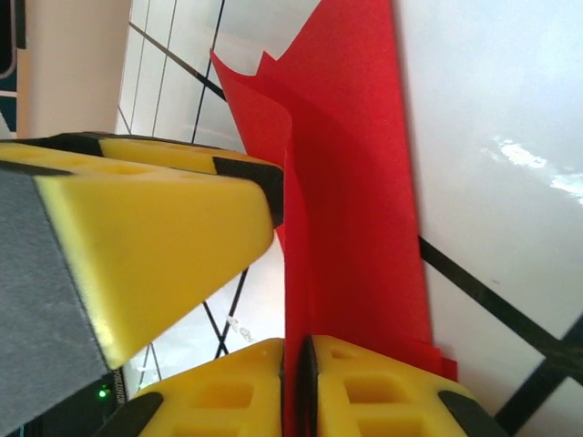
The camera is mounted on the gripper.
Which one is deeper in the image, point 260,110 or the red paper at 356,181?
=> Point 260,110.
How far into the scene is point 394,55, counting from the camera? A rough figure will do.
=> 0.09 m.
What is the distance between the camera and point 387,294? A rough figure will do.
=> 0.09 m.
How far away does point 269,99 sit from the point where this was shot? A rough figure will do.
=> 0.14 m.
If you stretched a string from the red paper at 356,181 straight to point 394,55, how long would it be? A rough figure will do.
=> 0.03 m.
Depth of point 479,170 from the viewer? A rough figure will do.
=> 0.07 m.
